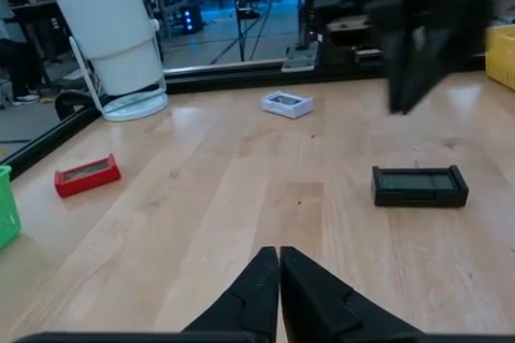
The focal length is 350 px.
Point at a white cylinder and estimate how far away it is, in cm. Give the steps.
Pixel: (109, 23)
Edge pixels: (82, 51), (151, 23)
Apparent span = sqrt((151 - 82)^2 + (51 - 23)^2) = 74 px
Physical span: about 10.0 cm
Depth = focal length * physical span / apparent span = 350 * 10.0 / 74 = 47.3 cm
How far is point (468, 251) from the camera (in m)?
0.214
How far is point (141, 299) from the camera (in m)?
0.220
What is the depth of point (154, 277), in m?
0.235
